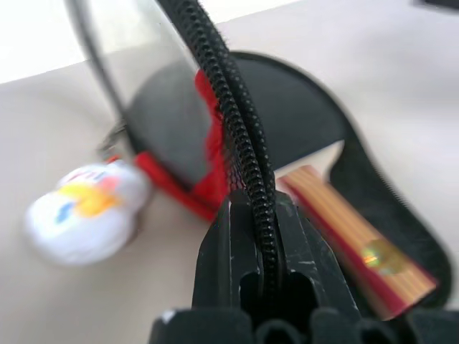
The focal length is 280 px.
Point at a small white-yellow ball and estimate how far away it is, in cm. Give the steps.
Pixel: (82, 212)
Edges: (45, 253), (141, 171)
Apparent span = √((141 − 45)² + (253 − 171)²) = 126 px
Physical span ≈ 7.5 cm
Distance = focal length × physical span ÷ apparent span = 280 × 7.5 ÷ 126 = 16.7 cm
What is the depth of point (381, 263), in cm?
15.1
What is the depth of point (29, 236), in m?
0.188
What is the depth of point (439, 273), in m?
0.164
